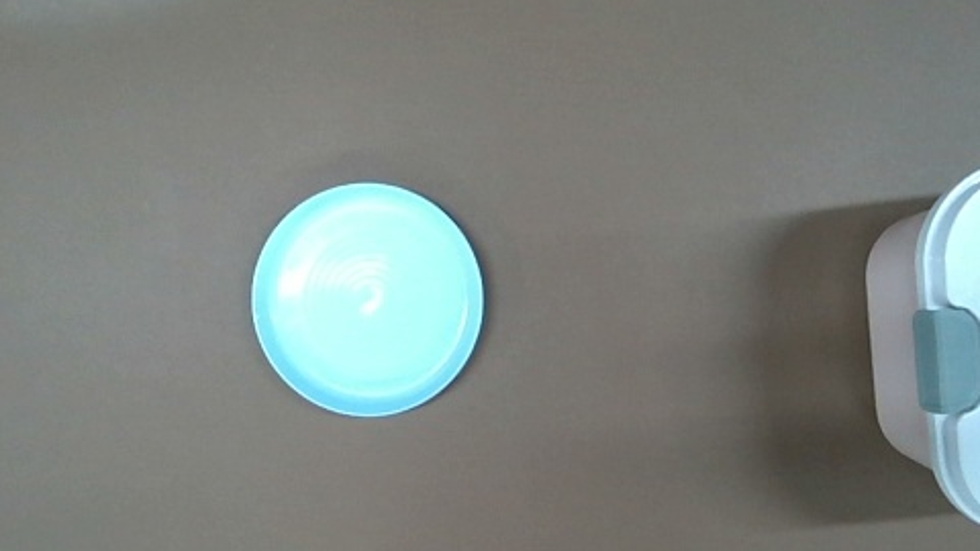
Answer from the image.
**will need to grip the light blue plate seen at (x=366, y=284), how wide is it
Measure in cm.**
Roughly 18.5 cm

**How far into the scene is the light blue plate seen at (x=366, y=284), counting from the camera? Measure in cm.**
Roughly 64.0 cm

